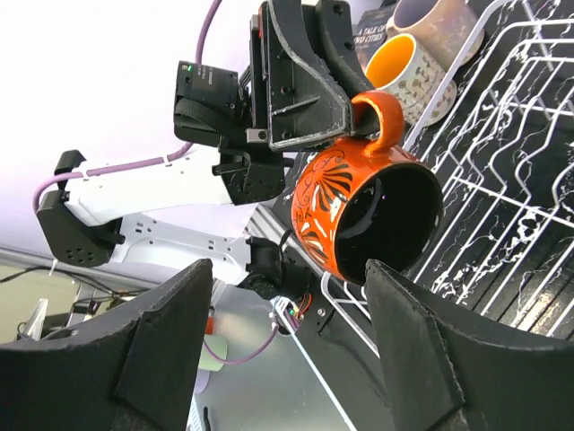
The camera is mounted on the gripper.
<question>If this picture were rotated 90 degrees counterclockwise, which of the squat orange-red mug or the orange handle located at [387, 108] would be further left?</question>
<answer>the orange handle</answer>
<question>Would a person facing the camera need to reach to their left to get the orange handle?</question>
<answer>yes</answer>
<question>If a printer prints this photo starting from its bottom edge, which of the squat orange-red mug or the orange handle gets printed first?</question>
<answer>the squat orange-red mug</answer>
<question>Would at least one of these be false in the camera view: 'the squat orange-red mug is left of the gripper', 'the gripper is right of the squat orange-red mug'?</question>
<answer>yes</answer>
